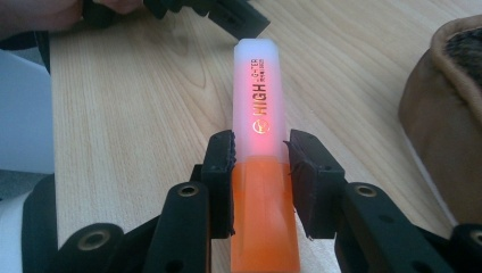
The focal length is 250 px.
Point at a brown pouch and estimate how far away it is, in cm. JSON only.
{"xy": [440, 104], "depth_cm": 11.3}
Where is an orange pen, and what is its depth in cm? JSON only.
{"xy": [263, 240], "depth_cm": 7.6}
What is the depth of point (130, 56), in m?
0.20
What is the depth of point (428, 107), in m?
0.12
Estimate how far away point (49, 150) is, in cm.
96.4
